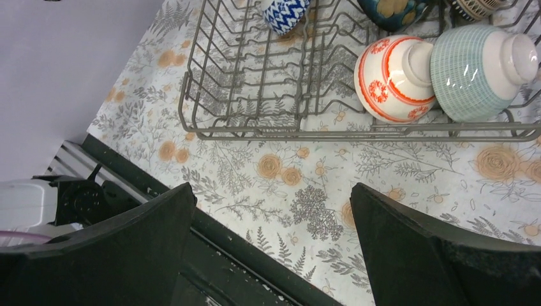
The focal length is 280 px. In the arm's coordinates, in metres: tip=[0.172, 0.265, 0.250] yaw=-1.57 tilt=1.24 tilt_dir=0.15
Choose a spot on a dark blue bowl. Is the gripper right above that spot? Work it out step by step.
Dark blue bowl: pixel (393, 14)
Spot straight below the gripper: (345, 226)
Offset right in the picture ≈ 0.092 m
Offset up in the picture ≈ 0.251 m
Picture right, in the arm's axes = (cos(yaw), sin(yaw)) = (cos(-1.57), sin(-1.57)) = (0.001, -1.000)
Picture up, in the arm's axes = (-sin(yaw), cos(yaw)) = (1.000, 0.001)
Move = offset right · picture right + offset up · picture up = 0.092 · (0.001, -1.000) + 0.251 · (1.000, 0.001) = (0.251, -0.092) m
Goal = tip + move = (0.172, 0.265) + (0.251, -0.092) = (0.423, 0.173) m
Distance to move = √(0.251² + (-0.092)²) = 0.267 m
Lined up (within 0.02 m)? 0.267 ≥ 0.02, so no
